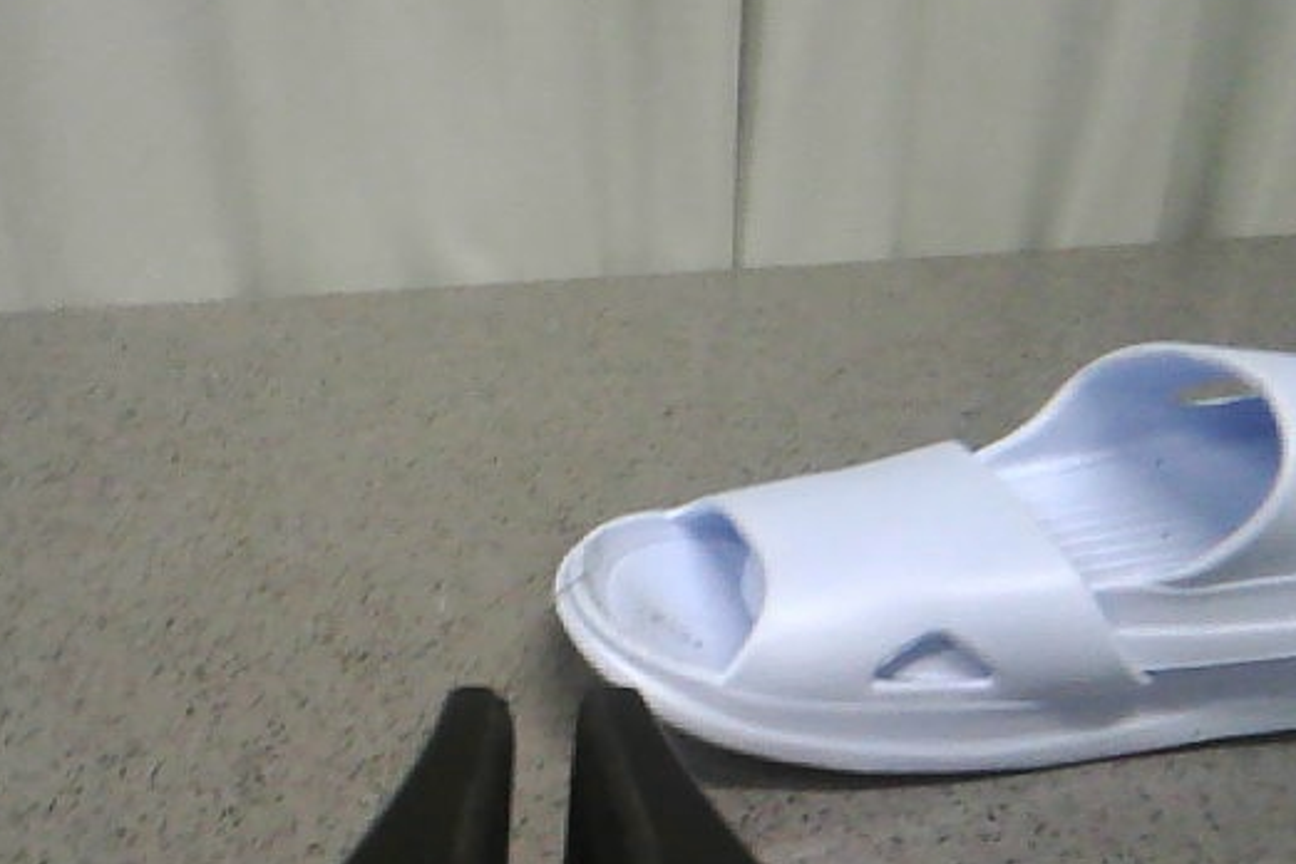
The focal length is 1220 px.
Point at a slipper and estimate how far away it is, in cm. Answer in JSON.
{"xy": [1108, 582], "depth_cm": 30.5}
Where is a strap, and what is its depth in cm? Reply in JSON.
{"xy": [904, 549], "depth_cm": 31.3}
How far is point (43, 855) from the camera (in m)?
0.288
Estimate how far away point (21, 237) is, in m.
0.555
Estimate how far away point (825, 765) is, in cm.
30.6
